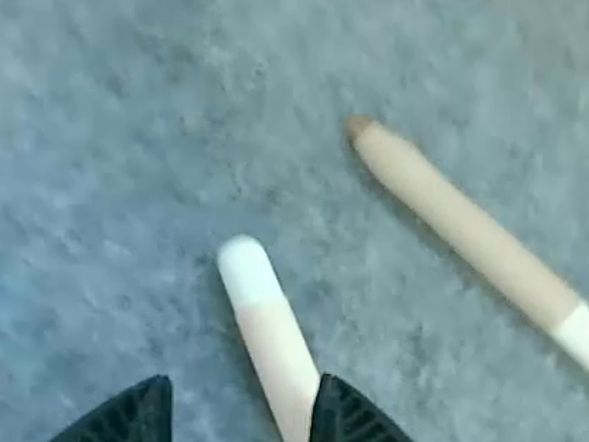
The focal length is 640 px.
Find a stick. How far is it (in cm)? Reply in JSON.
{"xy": [275, 336], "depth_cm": 12.8}
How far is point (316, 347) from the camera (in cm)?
13.5
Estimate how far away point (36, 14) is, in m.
0.152
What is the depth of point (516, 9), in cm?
16.2
